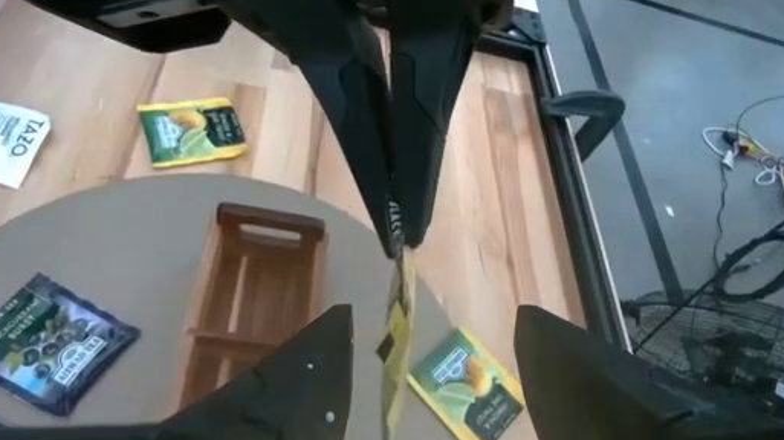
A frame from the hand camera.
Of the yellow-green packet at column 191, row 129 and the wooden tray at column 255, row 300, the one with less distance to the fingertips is the wooden tray.
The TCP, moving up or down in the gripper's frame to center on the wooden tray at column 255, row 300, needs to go 4.2 inches down.
